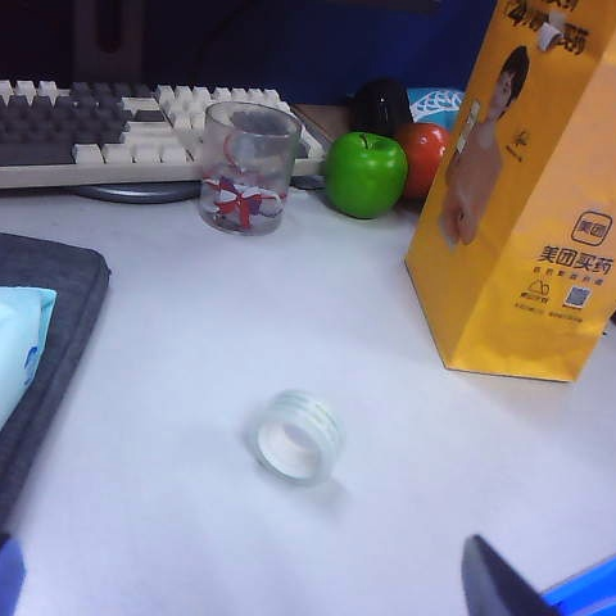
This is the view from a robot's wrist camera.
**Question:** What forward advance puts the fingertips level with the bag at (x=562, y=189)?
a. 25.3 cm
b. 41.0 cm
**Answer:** a

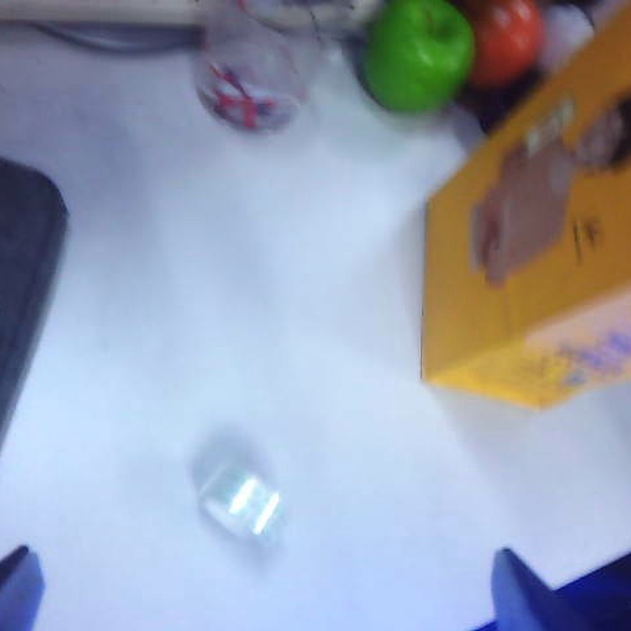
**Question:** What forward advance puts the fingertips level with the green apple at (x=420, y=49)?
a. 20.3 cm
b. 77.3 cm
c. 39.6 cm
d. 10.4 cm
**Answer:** c

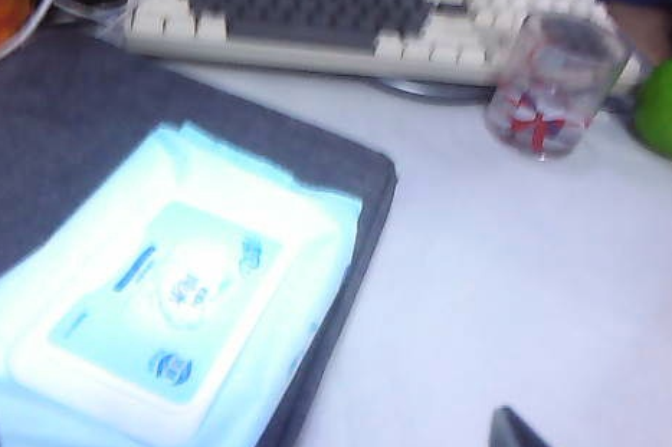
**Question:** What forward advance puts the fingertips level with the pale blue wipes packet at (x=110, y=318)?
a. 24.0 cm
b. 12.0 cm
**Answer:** b

